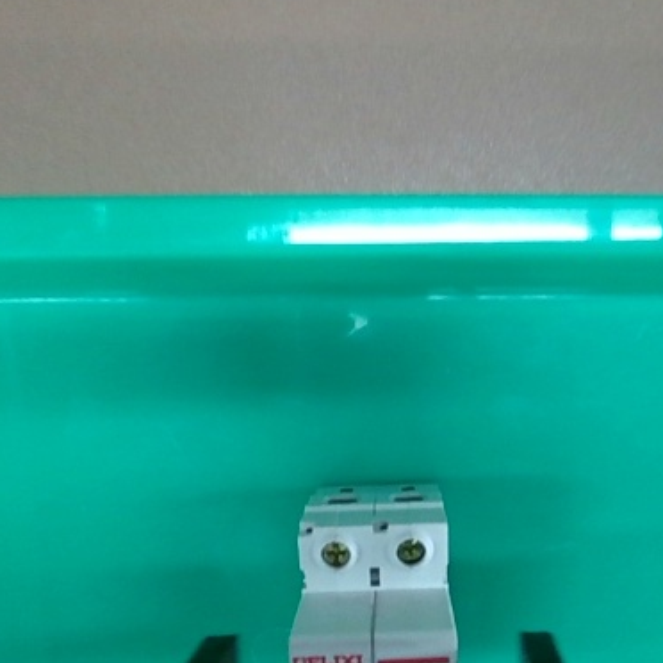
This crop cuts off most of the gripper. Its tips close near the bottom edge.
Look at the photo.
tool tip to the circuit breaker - 0.02 meters
